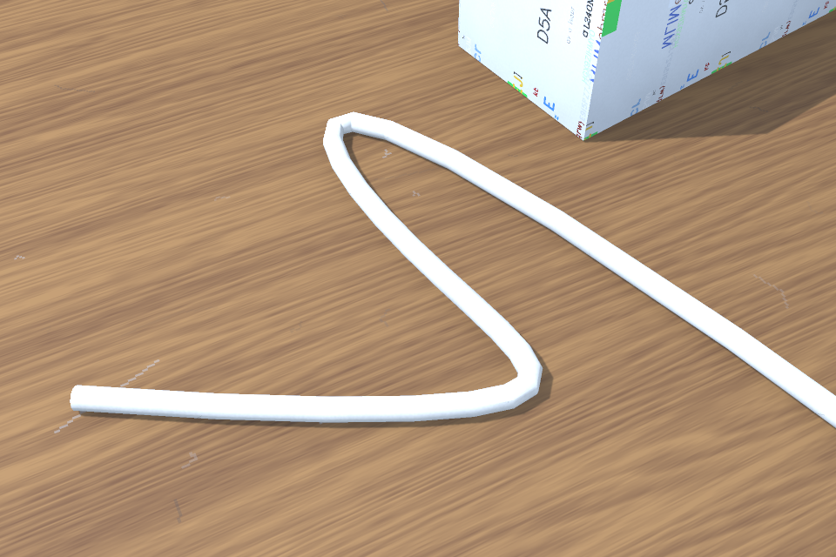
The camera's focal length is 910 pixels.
(1) Say the depth of the spot at pixel (478, 65). Measure in mm. Number only.
Solution: 331
(2) How far is the spot at pixel (633, 57) from me, looking through this camera? Measure in mm. Number only.
Solution: 289
(3) In this picture, how far from the camera is the spot at pixel (176, 439)? Measure in mm. Number only.
Solution: 227
(4) Tell me the distance between the camera and the spot at pixel (657, 359). Measure in mm. Number only.
Solution: 243
(5) Let me know the depth of the spot at pixel (434, 147). Measure in mm. Number only.
Solution: 291
(6) What's the depth of the spot at pixel (492, 403) in this frame? Measure in mm. Number only.
Solution: 227
(7) Range to the spot at pixel (491, 102)? Measure in mm. Number only.
Solution: 317
